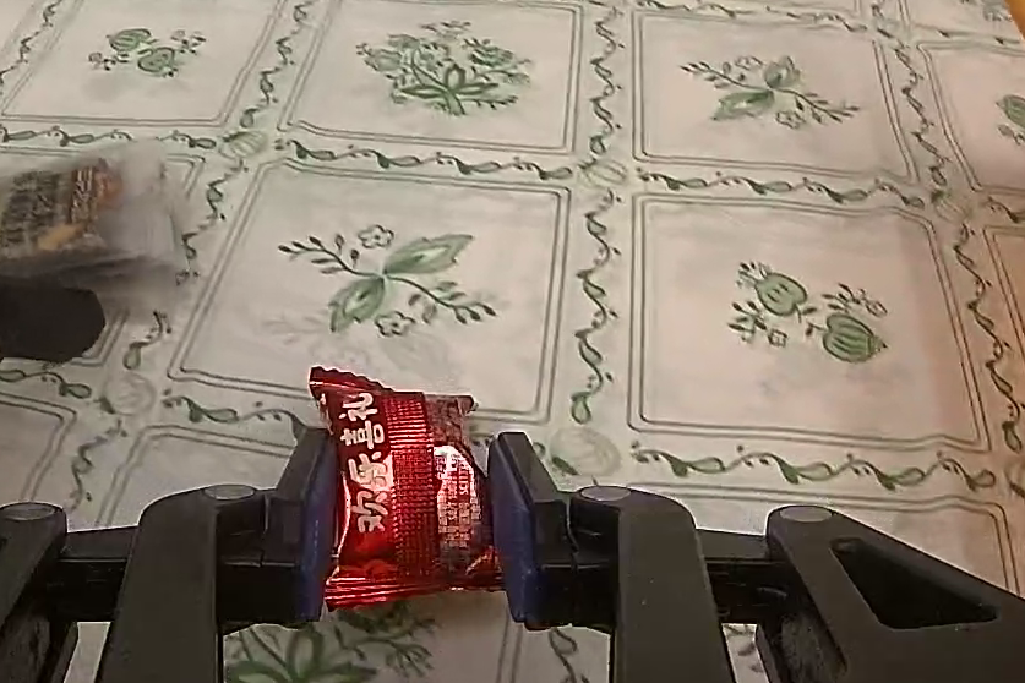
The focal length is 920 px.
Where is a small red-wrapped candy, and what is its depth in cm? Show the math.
Pixel: (412, 534)
Edge pixels: (399, 392), (413, 595)
Size in the image = sqrt((413 - 399)^2 + (595 - 392)^2) = 203 px
Actual size ≈ 3.3 cm
Depth = focal length * actual size / size in the image = 920 * 3.3 / 203 = 15.0 cm
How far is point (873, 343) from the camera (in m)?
0.190
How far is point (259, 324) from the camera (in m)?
0.206
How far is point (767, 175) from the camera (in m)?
0.232
